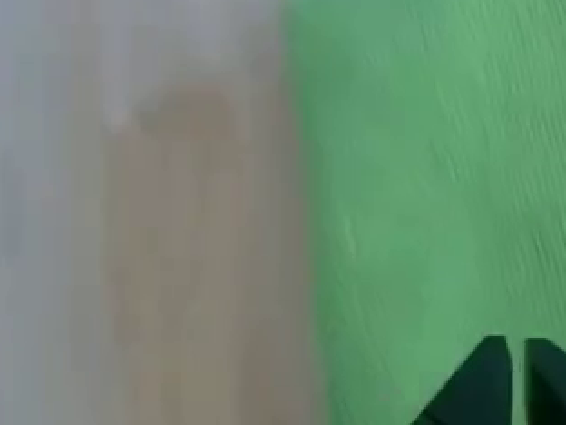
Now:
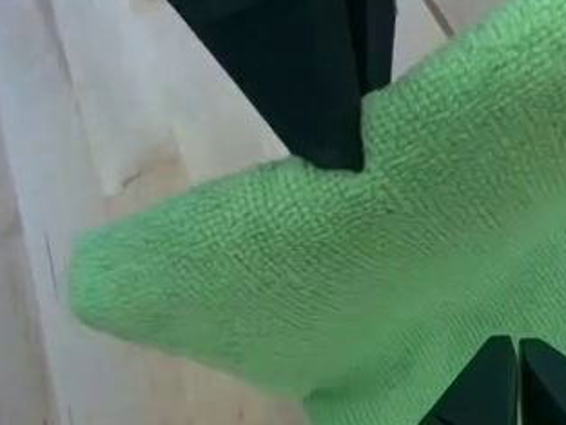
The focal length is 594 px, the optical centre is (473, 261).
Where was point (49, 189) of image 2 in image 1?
[27, 98]
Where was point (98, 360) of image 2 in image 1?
[65, 381]
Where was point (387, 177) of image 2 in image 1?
moved
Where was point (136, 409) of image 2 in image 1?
out of view
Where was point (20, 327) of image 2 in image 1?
out of view
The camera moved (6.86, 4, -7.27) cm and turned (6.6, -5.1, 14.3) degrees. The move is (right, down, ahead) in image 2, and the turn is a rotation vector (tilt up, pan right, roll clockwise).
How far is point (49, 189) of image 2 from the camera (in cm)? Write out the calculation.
Match in image 1: (27, 98)
Lens distortion: too large to triangulate
Depth by eye ≈ 28.6 cm
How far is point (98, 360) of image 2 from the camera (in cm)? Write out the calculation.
Match in image 1: (65, 381)
Lens distortion: small
With the camera's turn undone = (65, 381) rotated by (-6.6, 5.1, -14.3) degrees = (173, 536)
Parallax in y = 536 − 360 = 176 px
Pixels from centre = 536 − 261 = 275 px
Depth = (focal length × move down − pixels from centre × move ahead) / parallax = (594 × 4 − 275 × (-7.27)) / 176 = (2376 − (-1999.25)) / 176 = 4375.25 / 176 = 24.9 cm
